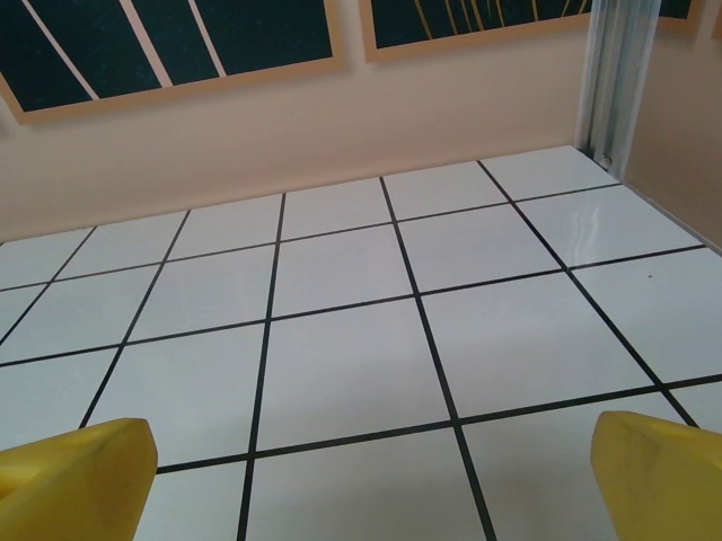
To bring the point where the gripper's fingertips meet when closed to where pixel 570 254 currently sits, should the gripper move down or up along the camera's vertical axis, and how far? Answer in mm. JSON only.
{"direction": "up", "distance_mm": 49}

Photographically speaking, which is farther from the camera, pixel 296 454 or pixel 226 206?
pixel 226 206

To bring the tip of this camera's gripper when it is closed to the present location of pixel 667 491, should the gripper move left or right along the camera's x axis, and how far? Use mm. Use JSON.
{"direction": "right", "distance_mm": 47}

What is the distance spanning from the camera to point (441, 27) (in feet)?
1.386

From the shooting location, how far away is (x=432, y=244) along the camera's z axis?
1.127ft

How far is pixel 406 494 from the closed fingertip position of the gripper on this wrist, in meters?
0.115

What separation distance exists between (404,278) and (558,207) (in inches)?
5.89

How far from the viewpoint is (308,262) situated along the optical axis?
0.349 metres

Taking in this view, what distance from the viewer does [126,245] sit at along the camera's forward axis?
0.417m

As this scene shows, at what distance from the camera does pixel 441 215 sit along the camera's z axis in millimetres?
377

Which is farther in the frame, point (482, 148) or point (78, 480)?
point (482, 148)

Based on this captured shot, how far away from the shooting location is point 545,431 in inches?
8.04

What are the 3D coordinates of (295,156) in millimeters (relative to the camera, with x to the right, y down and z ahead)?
(-70, -126, 472)

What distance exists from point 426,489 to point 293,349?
0.116m

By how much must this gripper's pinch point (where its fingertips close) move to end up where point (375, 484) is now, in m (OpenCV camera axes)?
(0.004, 0.058, 0.102)

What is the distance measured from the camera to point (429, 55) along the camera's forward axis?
0.433 metres

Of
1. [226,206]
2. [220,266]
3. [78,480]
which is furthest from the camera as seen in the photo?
[226,206]

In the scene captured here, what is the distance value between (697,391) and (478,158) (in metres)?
0.337

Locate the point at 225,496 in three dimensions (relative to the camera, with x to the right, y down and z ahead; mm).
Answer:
(-61, 100, 200)

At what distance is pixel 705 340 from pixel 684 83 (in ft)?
0.849

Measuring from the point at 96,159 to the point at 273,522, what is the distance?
426 mm

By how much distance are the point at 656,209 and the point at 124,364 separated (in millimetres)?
400

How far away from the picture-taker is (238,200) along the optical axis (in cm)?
49.3

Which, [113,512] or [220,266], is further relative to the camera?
[220,266]

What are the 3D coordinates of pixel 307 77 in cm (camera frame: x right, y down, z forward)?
(-5.2, -19.4, 43.5)

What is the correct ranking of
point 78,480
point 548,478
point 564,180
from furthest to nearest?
point 564,180
point 548,478
point 78,480

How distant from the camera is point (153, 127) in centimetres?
44.8
